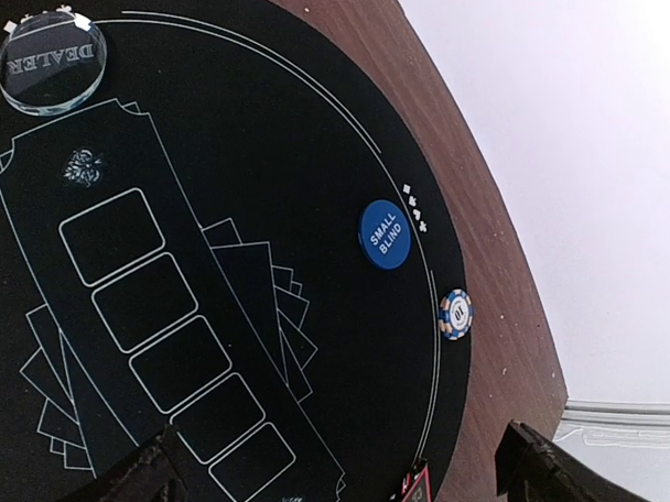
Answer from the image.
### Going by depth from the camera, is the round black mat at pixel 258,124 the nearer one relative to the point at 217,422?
no

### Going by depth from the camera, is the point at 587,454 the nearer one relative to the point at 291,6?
no

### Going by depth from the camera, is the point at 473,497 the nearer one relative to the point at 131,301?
no

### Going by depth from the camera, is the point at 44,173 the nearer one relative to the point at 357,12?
yes

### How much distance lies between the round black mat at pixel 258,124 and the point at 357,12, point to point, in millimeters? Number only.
168

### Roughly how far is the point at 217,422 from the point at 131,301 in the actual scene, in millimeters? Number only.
76

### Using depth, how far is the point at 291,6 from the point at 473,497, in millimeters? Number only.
472

